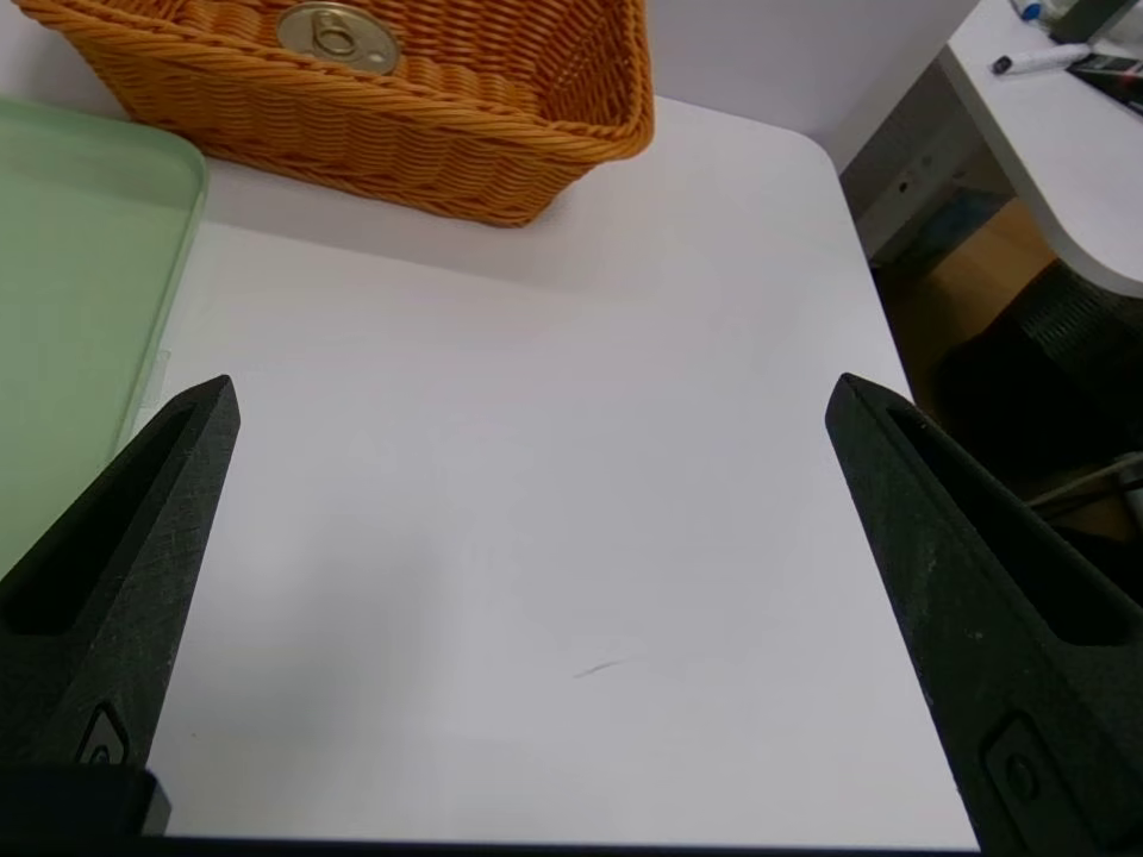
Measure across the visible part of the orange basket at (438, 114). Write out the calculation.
Actual span ≈ 25.8 cm
Opposite edges: (127, 113), (651, 113)
Span in the image = 651 - 127 = 524 px
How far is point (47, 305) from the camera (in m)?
0.33
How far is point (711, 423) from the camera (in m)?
0.39
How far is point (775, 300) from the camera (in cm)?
45.1
